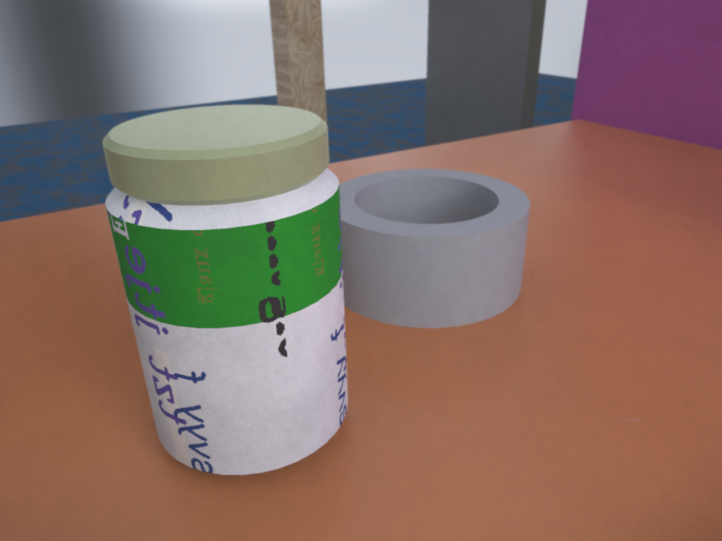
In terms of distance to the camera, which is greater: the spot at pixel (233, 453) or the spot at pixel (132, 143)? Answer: spot at pixel (233, 453)
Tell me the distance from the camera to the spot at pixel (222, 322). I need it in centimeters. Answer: 16.7
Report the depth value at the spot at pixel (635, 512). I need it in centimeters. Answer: 18.3
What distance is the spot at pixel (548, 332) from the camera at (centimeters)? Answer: 27.7
